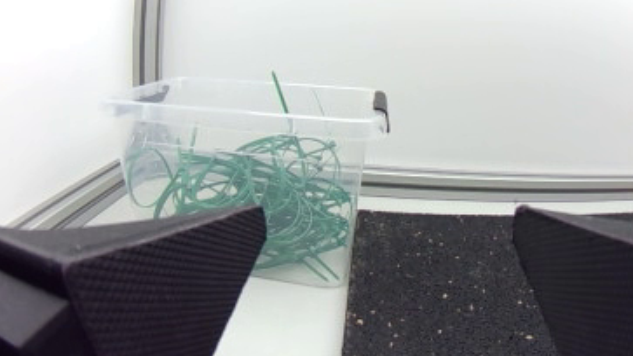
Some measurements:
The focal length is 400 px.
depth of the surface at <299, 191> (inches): 13.7
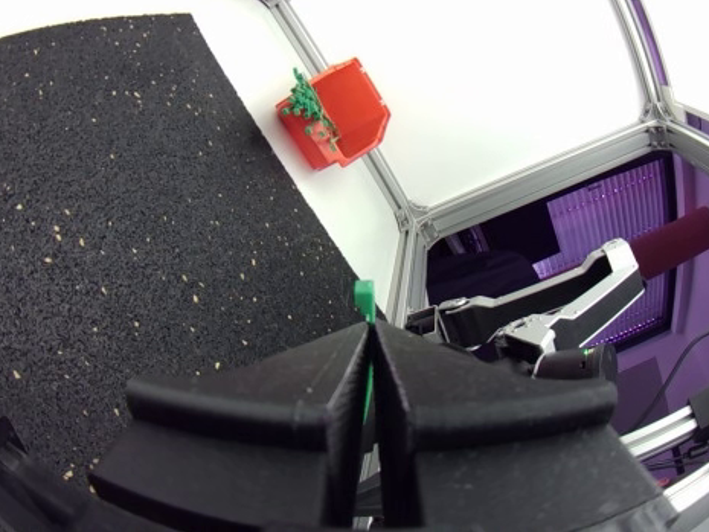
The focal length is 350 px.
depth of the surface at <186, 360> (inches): 9.7
